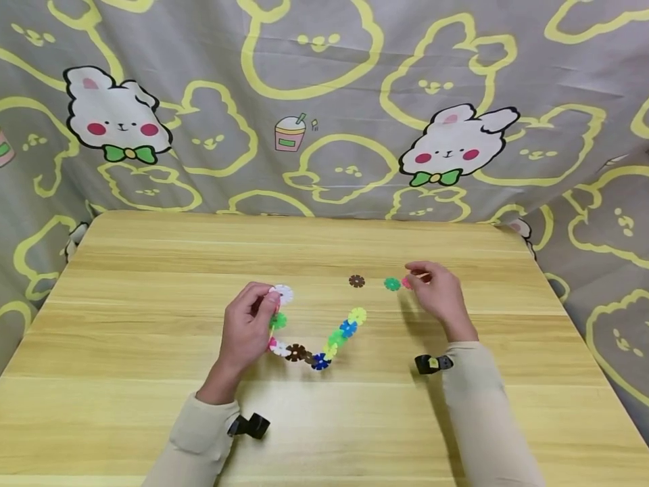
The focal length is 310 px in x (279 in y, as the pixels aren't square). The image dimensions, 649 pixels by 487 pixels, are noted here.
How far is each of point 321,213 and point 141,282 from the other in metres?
0.418

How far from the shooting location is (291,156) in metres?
0.600

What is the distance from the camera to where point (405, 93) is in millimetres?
535

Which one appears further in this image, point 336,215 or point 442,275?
point 336,215

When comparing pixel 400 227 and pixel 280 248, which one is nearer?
pixel 280 248

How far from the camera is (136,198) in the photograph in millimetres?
678

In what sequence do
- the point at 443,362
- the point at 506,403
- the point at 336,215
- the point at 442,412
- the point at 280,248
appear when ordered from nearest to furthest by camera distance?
the point at 506,403 → the point at 443,362 → the point at 442,412 → the point at 280,248 → the point at 336,215

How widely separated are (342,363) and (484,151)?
0.522 m

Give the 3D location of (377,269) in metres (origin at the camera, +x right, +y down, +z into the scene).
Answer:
(0.111, 0.062, 0.676)

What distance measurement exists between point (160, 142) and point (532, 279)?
31.88 inches

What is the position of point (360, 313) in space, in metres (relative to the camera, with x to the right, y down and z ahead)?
(0.053, 0.117, 0.475)

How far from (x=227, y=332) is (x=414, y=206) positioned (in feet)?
1.753

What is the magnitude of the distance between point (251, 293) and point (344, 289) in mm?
273

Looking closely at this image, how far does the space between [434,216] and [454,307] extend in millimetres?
342

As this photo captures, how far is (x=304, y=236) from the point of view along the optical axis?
0.705 m

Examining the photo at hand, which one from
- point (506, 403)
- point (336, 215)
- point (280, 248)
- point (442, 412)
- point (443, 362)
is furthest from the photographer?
point (336, 215)

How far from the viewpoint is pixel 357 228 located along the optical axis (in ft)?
2.452

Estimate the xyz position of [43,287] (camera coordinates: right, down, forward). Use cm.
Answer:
(-53.0, 9.2, 55.3)

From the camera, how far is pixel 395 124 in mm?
576

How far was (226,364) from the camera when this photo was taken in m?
0.376

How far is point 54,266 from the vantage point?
0.563 metres

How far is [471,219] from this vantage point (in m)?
0.792
